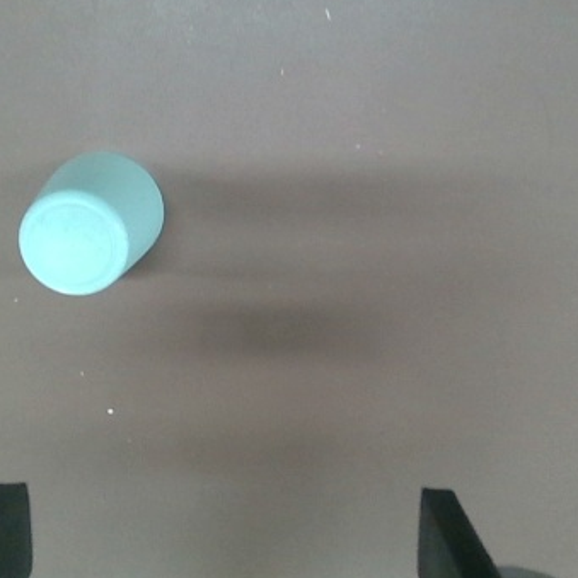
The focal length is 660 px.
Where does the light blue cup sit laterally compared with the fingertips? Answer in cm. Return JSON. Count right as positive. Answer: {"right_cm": -7.9}
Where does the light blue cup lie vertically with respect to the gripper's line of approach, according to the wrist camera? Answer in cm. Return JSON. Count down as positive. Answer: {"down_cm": -6.2}
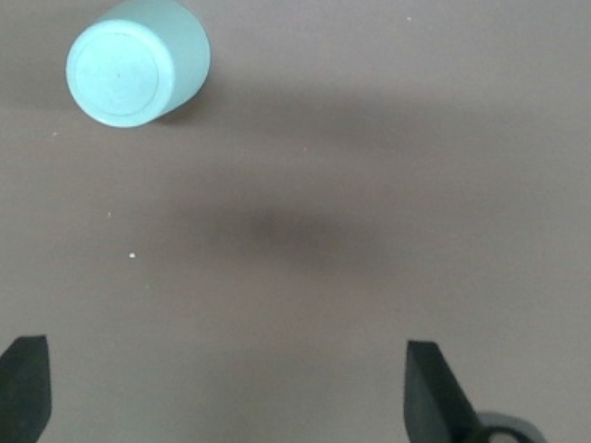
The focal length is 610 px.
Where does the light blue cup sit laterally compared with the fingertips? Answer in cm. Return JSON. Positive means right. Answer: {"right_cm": -5.6}
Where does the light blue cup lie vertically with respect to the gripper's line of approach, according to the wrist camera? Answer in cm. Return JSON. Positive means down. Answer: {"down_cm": -7.9}
